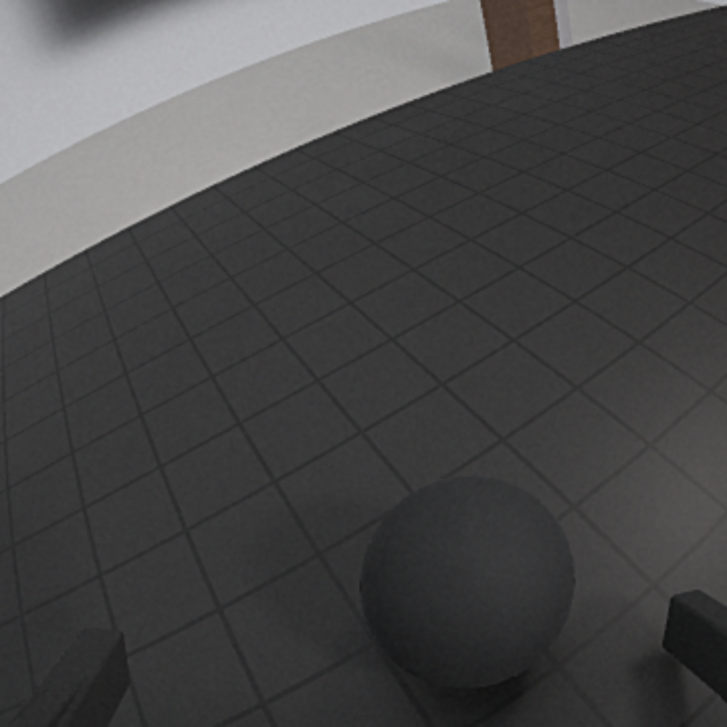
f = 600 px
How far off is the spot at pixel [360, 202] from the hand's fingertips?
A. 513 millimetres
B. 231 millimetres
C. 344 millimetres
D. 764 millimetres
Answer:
B. 231 millimetres
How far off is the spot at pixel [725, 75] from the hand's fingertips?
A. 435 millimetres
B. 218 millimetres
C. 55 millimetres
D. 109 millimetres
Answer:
A. 435 millimetres
